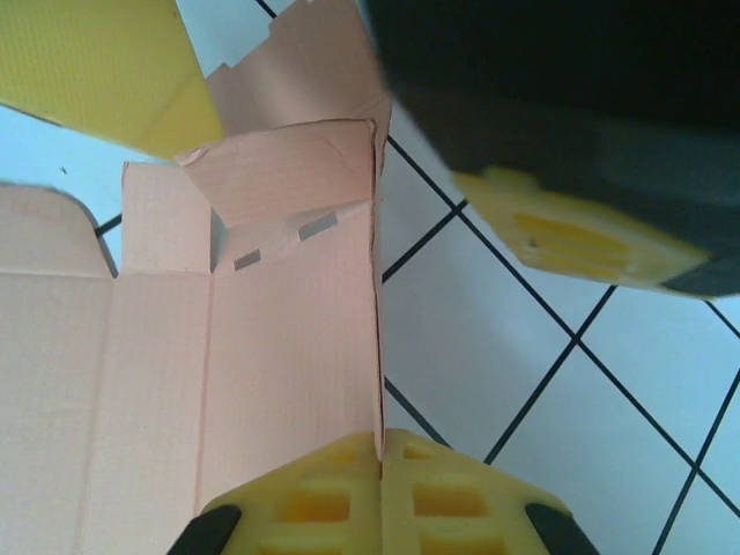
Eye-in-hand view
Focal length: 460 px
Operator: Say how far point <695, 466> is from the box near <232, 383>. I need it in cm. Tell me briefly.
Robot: The Euclidean distance from point <695, 466> to the box near <232, 383> measures 25.9 centimetres.
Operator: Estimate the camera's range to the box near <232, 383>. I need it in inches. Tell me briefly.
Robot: The estimated depth of the box near <232, 383> from the camera is 7.4 inches.
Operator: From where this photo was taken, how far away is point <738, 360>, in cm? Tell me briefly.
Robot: The range from the camera to point <738, 360> is 29.2 centimetres.
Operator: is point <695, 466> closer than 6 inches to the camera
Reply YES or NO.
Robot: NO
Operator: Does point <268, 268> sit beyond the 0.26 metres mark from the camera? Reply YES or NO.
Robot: NO
